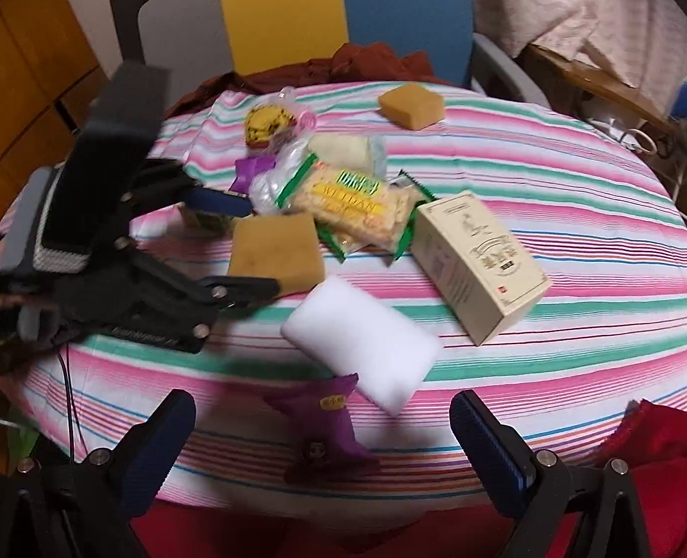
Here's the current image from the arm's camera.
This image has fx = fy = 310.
The cream box at (477, 262) and the purple packet at (323, 426): which of them is farther from the lens? The cream box.
The white foam block at (363, 346): less than 30 cm from camera? Reply YES or NO. YES.
What depth does the camera see the biscuit pack at (353, 202) at? 22.8 cm.
